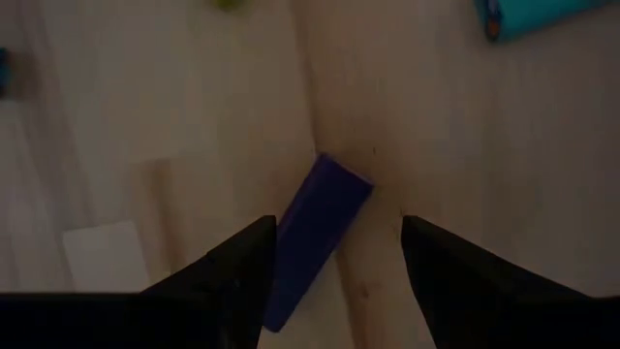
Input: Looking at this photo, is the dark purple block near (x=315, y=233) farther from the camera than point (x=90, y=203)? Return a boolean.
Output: false
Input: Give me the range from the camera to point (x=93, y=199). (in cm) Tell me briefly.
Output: The estimated depth of point (x=93, y=199) from the camera is 15.6 centimeters.
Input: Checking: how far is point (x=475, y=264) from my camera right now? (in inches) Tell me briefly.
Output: The depth of point (x=475, y=264) is 2.8 inches.
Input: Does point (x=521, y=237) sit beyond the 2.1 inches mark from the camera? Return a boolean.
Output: true
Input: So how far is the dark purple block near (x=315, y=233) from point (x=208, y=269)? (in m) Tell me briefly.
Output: The dark purple block near (x=315, y=233) and point (x=208, y=269) are 0.068 meters apart.
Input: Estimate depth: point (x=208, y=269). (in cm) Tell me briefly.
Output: The range from the camera to point (x=208, y=269) is 6.7 centimeters.
